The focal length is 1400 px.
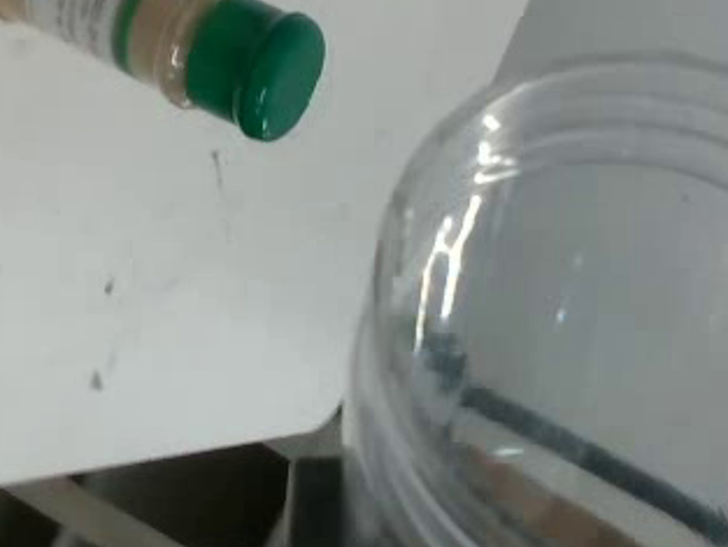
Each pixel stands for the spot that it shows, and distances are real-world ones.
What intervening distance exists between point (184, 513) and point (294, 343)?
82.8 centimetres

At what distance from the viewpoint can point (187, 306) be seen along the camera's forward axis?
1.991 ft

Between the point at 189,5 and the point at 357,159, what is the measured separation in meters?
0.31

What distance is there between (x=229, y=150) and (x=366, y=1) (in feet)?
0.33

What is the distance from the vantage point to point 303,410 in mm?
773

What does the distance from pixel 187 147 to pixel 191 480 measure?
0.98 m

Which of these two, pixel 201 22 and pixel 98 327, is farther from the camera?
pixel 98 327

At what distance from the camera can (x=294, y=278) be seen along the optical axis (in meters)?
0.69

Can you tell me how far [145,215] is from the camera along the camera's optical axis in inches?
21.45

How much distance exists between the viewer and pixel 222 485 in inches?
59.14

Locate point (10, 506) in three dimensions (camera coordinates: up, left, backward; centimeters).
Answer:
(-25.3, 38.4, -151.5)

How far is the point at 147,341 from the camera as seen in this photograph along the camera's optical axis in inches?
23.24

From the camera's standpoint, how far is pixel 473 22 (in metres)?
0.74

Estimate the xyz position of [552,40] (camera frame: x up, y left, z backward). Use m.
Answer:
(0.175, -0.142, -1.076)

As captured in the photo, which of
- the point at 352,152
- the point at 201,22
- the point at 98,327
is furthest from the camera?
the point at 352,152

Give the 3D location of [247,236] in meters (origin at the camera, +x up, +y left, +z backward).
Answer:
(0.017, 0.052, -0.626)

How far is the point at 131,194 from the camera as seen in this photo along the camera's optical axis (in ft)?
1.74

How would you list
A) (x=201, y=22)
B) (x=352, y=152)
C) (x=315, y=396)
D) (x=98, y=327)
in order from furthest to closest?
(x=315, y=396)
(x=352, y=152)
(x=98, y=327)
(x=201, y=22)

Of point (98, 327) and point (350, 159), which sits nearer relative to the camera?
point (98, 327)

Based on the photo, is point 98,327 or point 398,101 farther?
point 398,101

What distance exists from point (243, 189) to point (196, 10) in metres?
0.23

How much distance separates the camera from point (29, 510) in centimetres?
154.4

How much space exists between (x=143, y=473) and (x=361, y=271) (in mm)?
703
